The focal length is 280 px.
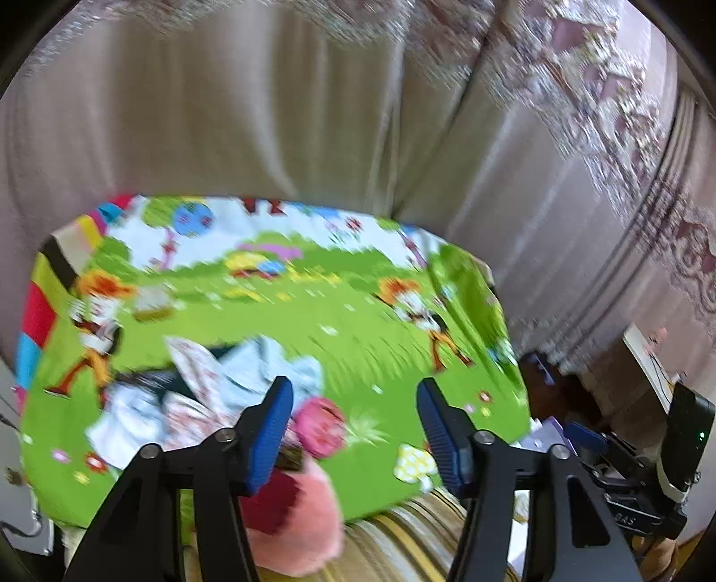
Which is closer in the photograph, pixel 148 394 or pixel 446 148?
pixel 148 394

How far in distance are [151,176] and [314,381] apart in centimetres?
53.4

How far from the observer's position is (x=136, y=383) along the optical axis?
22.6 centimetres

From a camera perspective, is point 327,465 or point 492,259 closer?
point 327,465

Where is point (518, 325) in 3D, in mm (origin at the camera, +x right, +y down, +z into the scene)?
(711, 66, 1031)

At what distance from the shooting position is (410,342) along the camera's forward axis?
0.49 metres

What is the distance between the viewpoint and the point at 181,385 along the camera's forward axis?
250 millimetres

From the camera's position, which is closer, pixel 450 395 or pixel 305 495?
pixel 305 495

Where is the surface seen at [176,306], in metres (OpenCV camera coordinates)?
(-0.286, -0.005, 0.381)

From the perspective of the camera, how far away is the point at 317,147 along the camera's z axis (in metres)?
0.49

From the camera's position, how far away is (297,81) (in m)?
0.36

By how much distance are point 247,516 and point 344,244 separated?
59.5 cm

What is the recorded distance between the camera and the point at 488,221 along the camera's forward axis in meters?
0.66

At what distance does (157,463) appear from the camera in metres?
0.06

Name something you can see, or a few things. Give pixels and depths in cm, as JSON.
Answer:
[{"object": "pink yarn ball", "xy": [320, 428], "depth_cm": 28.6}]

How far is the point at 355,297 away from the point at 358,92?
40.5 cm

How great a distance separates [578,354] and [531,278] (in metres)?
1.07

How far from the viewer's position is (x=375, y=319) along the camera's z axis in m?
0.50
